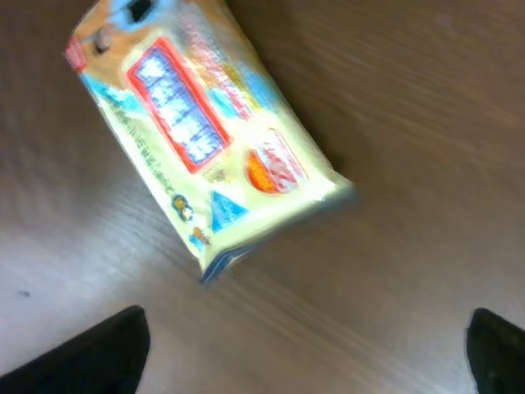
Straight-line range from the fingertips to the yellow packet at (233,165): 0.155 m.
